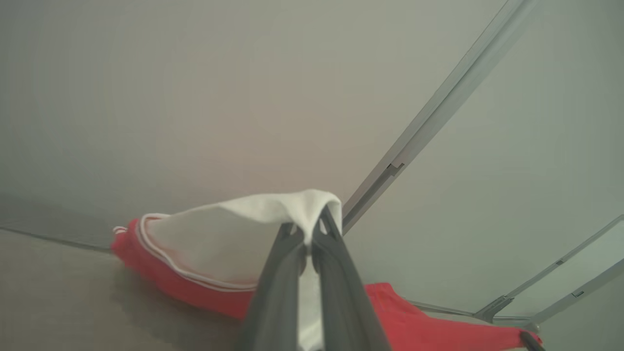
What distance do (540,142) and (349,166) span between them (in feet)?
1.466

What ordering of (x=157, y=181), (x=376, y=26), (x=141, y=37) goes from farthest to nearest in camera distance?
(x=157, y=181) > (x=376, y=26) > (x=141, y=37)

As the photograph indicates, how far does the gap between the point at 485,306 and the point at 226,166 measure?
1.220m

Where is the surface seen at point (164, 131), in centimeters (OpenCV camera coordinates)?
(-21.0, -5.6, 34.6)

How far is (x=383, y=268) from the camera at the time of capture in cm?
69.0

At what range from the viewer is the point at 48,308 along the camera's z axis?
0.159 meters

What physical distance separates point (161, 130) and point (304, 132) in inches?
8.24

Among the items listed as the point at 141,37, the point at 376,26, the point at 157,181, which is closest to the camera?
the point at 141,37

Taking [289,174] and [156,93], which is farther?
[289,174]

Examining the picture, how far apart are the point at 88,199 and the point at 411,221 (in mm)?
644

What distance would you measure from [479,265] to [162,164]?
3.079 feet

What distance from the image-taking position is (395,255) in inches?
26.08

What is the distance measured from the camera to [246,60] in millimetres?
316

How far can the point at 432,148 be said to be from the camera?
478 mm

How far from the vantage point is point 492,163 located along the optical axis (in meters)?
0.528

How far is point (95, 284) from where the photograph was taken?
199 mm

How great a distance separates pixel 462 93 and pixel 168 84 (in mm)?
466

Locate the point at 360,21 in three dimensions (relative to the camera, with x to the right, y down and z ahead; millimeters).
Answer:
(65, -197, 317)

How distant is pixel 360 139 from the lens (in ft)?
1.397

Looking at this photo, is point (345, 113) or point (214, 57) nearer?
point (214, 57)

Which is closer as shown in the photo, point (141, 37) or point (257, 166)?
point (141, 37)

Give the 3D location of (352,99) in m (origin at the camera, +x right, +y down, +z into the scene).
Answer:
(0.066, -0.111, 0.380)

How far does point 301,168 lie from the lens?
16.96 inches
